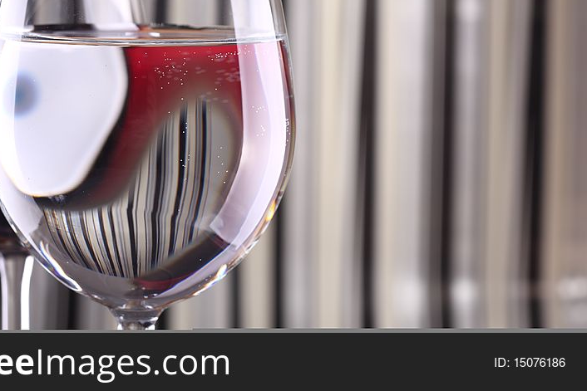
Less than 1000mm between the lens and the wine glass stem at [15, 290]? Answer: yes
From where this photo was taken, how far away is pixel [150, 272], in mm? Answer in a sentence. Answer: Along the camera's viewing axis, pixel [150, 272] is 405mm out.
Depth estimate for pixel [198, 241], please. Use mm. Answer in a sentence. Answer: From the viewpoint of this photo, pixel [198, 241] is 407mm away.
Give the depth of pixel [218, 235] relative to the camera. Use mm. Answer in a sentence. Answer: In this image, the depth of pixel [218, 235] is roughly 409mm.
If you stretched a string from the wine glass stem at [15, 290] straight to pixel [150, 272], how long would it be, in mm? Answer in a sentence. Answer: The direct distance between the wine glass stem at [15, 290] and pixel [150, 272] works out to 111mm.
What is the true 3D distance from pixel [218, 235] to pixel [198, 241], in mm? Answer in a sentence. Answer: The actual distance between pixel [218, 235] and pixel [198, 241] is close to 6mm.
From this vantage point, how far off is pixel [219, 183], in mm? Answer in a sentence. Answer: The depth of pixel [219, 183] is 408mm.
